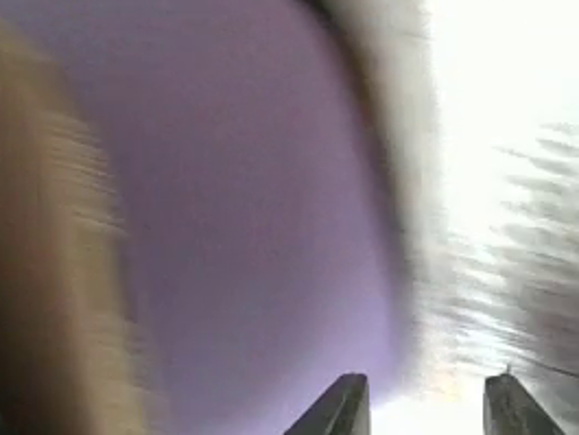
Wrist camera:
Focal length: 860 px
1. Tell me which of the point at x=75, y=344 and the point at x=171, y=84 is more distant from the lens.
The point at x=171, y=84
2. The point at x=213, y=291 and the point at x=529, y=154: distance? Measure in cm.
7.9 centimetres
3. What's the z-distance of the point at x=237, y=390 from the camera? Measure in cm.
18.7 centimetres
